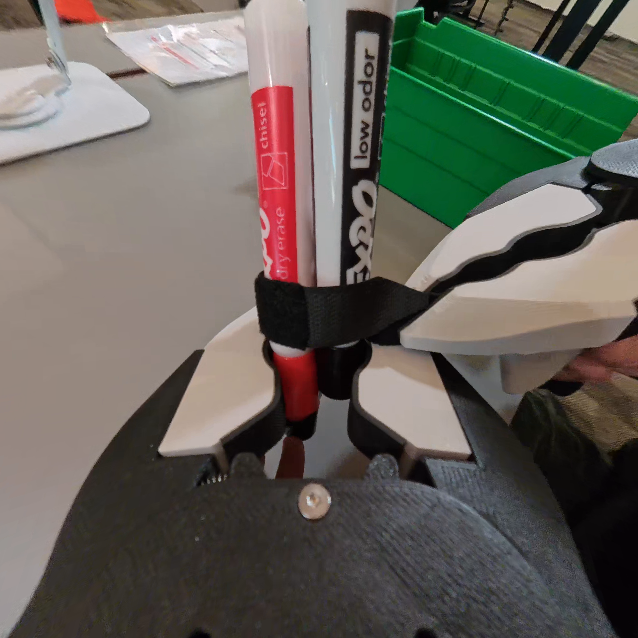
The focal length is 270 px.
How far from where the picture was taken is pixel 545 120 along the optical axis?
1.081 feet

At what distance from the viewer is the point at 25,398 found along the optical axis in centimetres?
15.9

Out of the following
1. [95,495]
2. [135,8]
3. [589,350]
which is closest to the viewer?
[95,495]

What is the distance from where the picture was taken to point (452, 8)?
8.537ft

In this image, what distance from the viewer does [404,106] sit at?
242 mm

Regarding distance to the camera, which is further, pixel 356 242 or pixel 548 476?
pixel 548 476

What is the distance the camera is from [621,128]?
298mm

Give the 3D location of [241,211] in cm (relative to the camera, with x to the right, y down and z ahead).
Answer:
(-7.6, -10.6, 26.4)

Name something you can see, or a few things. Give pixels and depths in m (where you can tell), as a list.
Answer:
- grey table [121, 224]: 0.234 m
- green bin [500, 114]
- black strap [310, 312]: 0.074 m

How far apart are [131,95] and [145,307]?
310 millimetres

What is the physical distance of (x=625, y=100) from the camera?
286 millimetres

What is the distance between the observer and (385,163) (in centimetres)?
29.4

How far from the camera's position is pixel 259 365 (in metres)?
0.086

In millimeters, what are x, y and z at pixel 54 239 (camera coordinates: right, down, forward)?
(-214, -64, 216)

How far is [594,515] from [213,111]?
0.568 metres

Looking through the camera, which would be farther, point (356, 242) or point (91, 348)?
point (91, 348)

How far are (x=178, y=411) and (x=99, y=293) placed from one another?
0.185m

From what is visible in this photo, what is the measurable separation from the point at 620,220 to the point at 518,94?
35.5cm
